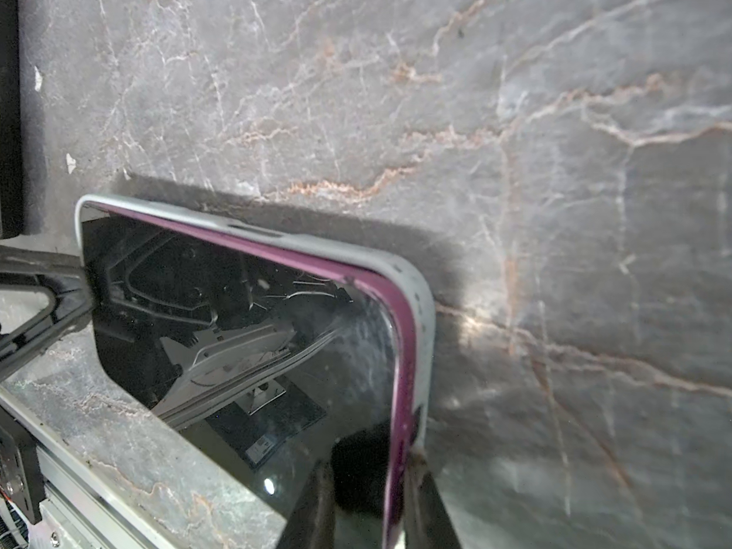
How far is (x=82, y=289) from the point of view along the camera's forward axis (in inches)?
6.07

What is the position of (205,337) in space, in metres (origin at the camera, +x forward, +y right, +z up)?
(0.121, -0.048, -0.017)

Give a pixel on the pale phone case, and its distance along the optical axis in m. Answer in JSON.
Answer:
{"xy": [423, 344], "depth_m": 0.089}

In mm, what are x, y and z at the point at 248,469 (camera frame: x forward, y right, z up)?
(121, -35, -54)

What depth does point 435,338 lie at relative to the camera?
0.309 ft

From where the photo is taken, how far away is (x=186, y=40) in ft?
0.397

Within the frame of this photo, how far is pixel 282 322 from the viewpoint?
0.099 m

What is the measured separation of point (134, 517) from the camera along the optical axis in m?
0.220

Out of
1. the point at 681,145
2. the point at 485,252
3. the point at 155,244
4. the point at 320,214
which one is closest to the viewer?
the point at 681,145

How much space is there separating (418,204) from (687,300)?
2.01 inches

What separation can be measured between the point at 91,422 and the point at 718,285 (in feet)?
0.938

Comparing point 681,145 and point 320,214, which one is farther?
point 320,214

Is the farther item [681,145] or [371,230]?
[371,230]

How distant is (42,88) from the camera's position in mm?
183

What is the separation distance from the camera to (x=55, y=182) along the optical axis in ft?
0.642

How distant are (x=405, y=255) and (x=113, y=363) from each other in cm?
13.8

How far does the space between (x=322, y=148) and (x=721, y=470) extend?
100mm

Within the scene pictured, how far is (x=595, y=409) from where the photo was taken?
0.256 ft
